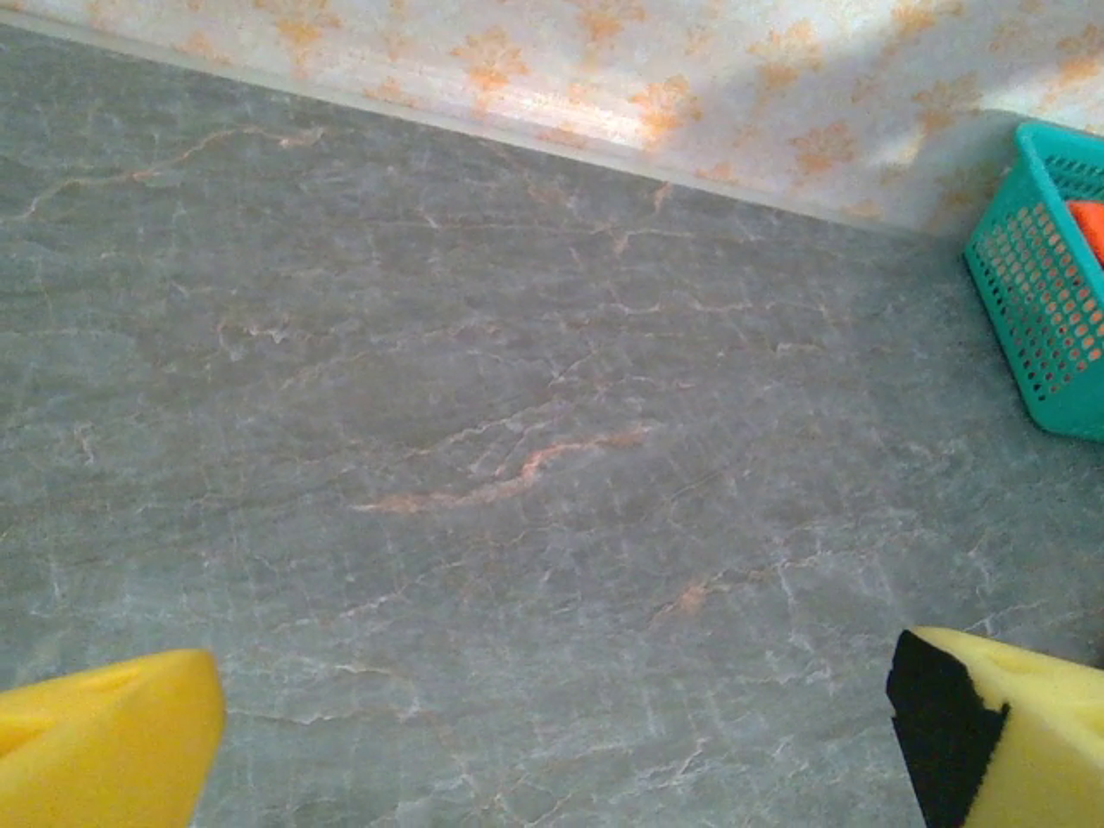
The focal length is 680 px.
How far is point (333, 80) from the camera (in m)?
0.514
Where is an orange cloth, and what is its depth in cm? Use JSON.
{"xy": [1087, 211], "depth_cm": 54.8}
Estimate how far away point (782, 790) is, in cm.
32.9
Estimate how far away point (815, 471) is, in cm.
43.6
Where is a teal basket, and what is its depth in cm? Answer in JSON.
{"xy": [1032, 263], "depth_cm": 51.3}
